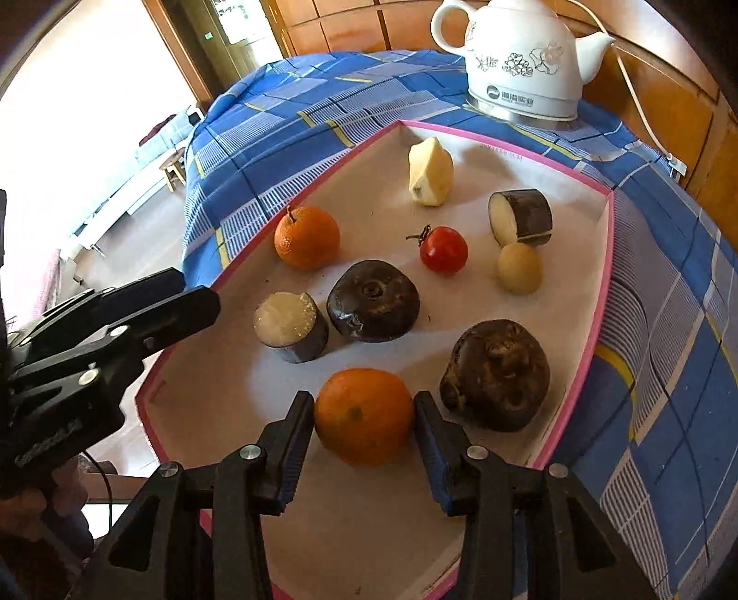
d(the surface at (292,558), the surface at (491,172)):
28.6 centimeters.
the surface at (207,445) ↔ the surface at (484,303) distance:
17.7 centimeters.
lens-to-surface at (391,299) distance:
12.5 centimeters.
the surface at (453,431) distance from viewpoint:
8.7 centimeters.
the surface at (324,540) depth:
10.6 centimeters.
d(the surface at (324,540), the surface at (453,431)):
8.6 centimeters.
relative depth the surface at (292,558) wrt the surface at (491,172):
-8.1 centimeters.
